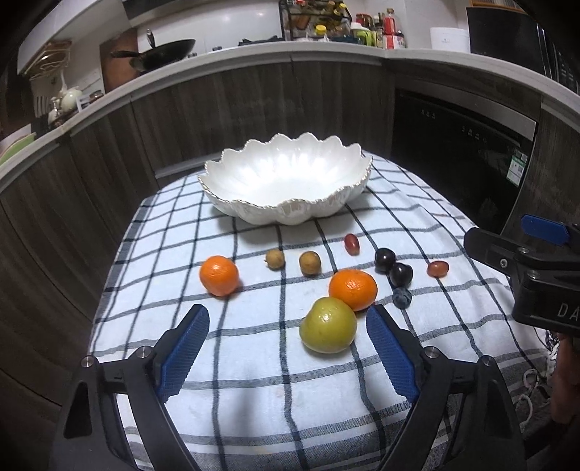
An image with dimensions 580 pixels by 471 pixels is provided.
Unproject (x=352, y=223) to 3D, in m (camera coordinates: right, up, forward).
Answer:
(0.093, 0.035, 0.309)

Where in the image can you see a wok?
(170, 51)

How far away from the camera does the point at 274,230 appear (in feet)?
1.03

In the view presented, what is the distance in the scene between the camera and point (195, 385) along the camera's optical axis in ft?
0.53

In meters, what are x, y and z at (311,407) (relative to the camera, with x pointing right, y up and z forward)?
(0.019, -0.127, 0.142)

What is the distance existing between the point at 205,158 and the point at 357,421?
85.8 centimetres

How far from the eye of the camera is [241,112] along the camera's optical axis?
665 mm

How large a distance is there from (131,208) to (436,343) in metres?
1.08

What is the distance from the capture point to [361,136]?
0.80 metres

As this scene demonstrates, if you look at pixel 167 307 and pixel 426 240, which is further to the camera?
pixel 426 240

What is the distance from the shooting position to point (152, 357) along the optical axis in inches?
2.47

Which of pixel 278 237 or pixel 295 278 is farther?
pixel 278 237

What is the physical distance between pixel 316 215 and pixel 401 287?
0.456 ft

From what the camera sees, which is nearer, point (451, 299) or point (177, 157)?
point (451, 299)

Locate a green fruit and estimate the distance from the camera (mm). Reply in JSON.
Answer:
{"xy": [328, 324], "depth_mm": 155}

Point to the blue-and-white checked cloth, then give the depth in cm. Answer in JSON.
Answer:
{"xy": [254, 399], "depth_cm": 15.2}

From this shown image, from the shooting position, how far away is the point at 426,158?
62.0 centimetres

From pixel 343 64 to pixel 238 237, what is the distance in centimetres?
74.9

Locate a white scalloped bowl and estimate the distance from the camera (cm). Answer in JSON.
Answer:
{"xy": [290, 214], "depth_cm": 26.0}

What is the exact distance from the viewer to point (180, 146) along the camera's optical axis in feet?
2.28

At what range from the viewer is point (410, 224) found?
28.9 centimetres
